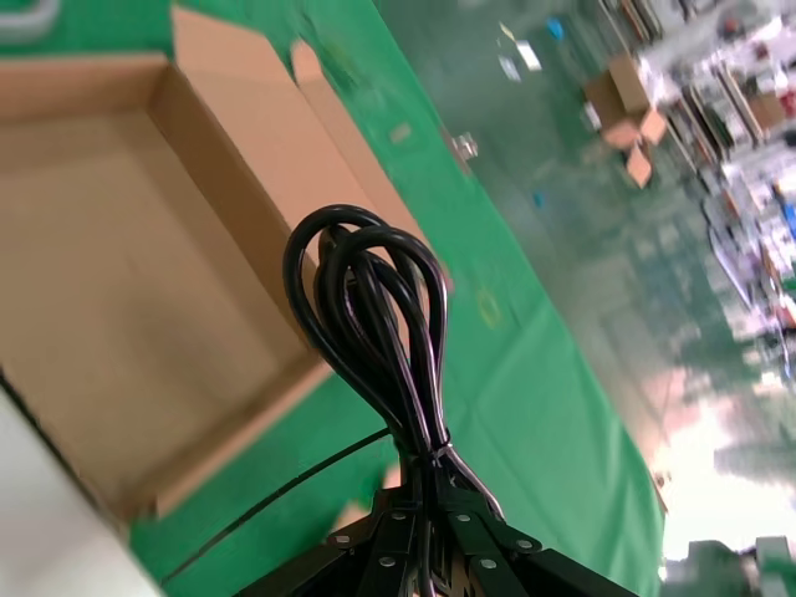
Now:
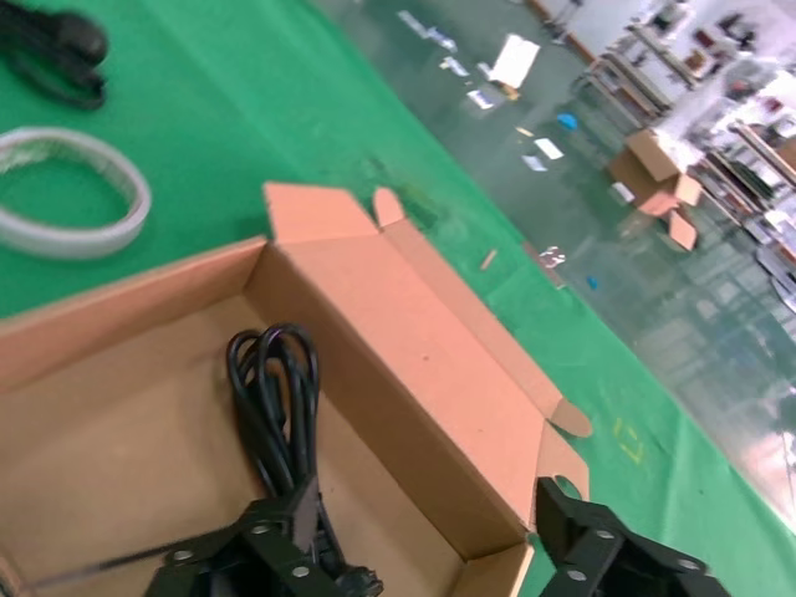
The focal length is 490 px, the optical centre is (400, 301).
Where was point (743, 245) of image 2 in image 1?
[694, 192]
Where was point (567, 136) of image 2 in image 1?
[554, 47]
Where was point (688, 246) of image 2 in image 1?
[641, 184]
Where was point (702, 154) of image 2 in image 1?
[679, 93]
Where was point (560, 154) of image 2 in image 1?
[538, 65]
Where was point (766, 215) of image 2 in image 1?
[723, 167]
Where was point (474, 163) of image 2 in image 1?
[448, 57]
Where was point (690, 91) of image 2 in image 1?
[685, 22]
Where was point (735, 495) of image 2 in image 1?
[571, 368]
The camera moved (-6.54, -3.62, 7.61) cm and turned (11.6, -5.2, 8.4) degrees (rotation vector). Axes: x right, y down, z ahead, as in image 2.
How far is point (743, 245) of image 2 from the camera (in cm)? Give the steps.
Match in image 1: (694, 192)
Lens distortion: small
Corrected for the turn = (694, 192) rotated by (-11.6, 5.2, -8.4) degrees = (734, 244)
Disparity in x = 734 − 743 = -9 px, too small to triangulate
Estimated depth ≈ 565.8 cm
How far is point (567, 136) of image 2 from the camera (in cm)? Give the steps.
Match in image 1: (554, 47)
Lens distortion: small
Corrected for the turn = (554, 47) rotated by (-11.6, 5.2, -8.4) degrees = (559, 136)
Disparity in x = 559 − 567 = -8 px, too small to triangulate
Estimated depth ≈ 427.9 cm
